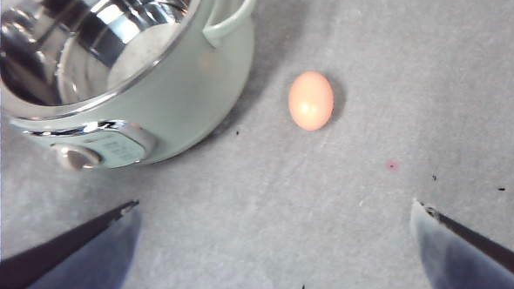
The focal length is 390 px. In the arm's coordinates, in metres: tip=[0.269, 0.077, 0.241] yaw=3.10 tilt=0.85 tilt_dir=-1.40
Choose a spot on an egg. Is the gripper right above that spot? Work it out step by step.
Egg: pixel (311, 100)
Going straight down, the gripper lands at: (342, 280)
Gap right in the picture: about -0.017 m
Gap up in the picture: about 0.151 m
Picture right, in the arm's axes = (cos(yaw), sin(yaw)) = (cos(3.10), sin(3.10)) = (-0.999, 0.042)
Picture up, in the arm's axes = (-sin(yaw), cos(yaw)) = (-0.042, -0.999)
Move = gap right * picture right + gap up * picture up = -0.017 * (-0.999, 0.042) + 0.151 * (-0.042, -0.999) = (0.011, -0.152) m
Goal = tip + move = (0.269, 0.077) + (0.011, -0.152) = (0.280, -0.075) m
Distance to move = sqrt(0.011^2 + (-0.152)^2) = 0.152 m
Lined up (within 0.02 m)? 0.152 >= 0.02, so no
